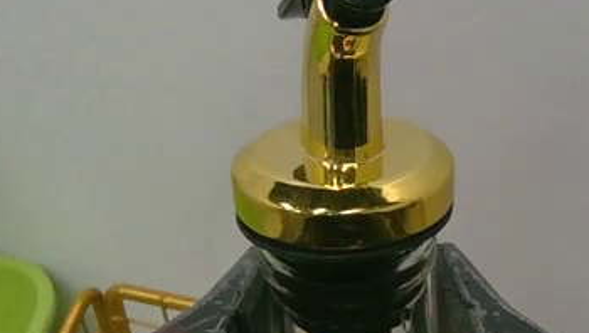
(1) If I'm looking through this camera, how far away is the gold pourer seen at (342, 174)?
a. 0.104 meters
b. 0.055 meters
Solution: a.
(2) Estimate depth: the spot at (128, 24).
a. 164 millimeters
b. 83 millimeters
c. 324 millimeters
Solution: c.
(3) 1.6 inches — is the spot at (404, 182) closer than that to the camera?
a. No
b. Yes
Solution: a.
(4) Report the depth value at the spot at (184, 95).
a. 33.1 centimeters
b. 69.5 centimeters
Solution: a.
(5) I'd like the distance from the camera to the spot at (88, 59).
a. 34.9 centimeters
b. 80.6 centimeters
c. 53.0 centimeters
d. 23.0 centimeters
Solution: a.
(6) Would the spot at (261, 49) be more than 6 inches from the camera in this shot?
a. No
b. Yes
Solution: b.
